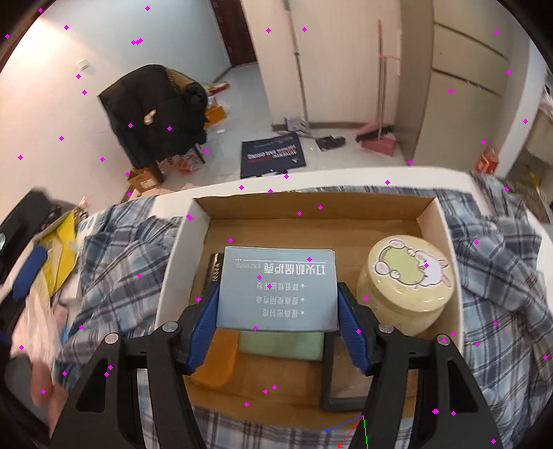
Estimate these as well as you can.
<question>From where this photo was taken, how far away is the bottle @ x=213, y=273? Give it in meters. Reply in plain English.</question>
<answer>That's 0.171 meters.</answer>
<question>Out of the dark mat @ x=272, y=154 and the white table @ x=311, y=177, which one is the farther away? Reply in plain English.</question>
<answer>The dark mat is further.</answer>
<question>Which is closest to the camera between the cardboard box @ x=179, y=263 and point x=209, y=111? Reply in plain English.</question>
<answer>The cardboard box @ x=179, y=263 is nearer the lens.</answer>
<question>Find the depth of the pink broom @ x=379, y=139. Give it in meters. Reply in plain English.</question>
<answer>About 1.205 meters from the camera.</answer>
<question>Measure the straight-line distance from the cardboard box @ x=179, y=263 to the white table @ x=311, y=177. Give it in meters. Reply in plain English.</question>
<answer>Somewhere around 0.182 meters.</answer>
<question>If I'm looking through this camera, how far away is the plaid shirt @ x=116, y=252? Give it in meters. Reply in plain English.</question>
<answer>It's roughly 0.227 meters from the lens.</answer>
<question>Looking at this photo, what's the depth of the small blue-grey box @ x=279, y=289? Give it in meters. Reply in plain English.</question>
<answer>About 0.106 meters.</answer>
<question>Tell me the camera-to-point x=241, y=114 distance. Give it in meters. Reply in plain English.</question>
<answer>About 1.862 meters.</answer>
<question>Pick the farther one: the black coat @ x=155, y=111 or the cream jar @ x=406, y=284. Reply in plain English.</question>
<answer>The black coat, I'd say.</answer>
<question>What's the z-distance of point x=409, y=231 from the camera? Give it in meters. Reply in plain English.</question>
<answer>0.182 meters, roughly.</answer>
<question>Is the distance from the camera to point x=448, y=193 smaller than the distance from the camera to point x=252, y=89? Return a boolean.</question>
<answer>True</answer>
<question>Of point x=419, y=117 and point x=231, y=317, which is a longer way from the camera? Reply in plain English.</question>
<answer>The farther one is point x=419, y=117.</answer>
